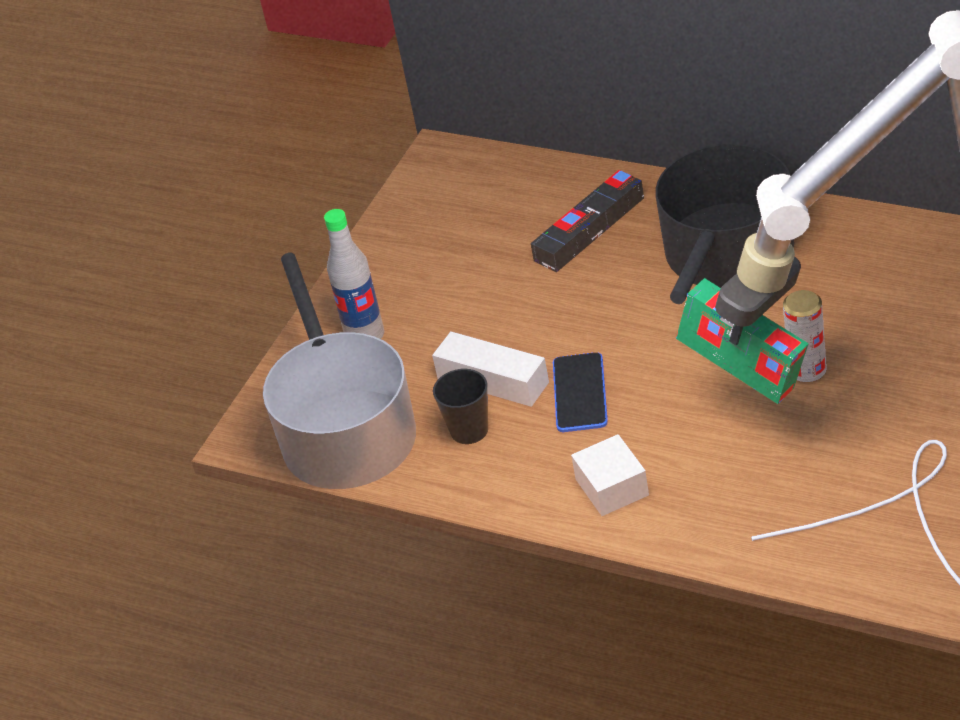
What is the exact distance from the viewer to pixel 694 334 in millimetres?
3068

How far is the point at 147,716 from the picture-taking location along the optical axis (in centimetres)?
406.5

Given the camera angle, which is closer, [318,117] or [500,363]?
[500,363]

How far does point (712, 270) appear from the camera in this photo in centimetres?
335.2

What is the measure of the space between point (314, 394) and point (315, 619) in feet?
3.131

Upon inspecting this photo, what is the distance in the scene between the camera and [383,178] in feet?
16.647

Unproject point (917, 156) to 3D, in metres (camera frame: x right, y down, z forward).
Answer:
(0.643, -0.299, 3.370)

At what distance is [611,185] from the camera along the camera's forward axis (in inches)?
138.84

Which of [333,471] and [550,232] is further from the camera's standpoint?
[550,232]

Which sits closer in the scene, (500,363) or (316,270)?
(500,363)

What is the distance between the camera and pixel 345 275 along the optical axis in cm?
330.7

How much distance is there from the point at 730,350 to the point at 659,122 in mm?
613

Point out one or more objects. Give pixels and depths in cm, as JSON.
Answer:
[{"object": "box", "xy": [587, 221], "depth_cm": 347.4}]

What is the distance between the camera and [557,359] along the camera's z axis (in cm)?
330.8

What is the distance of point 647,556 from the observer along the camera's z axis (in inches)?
118.96

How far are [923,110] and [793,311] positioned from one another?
40.6 centimetres

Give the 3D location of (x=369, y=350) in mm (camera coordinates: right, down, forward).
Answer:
(-157, -14, 3265)

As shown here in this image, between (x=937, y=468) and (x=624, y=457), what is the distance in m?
0.416
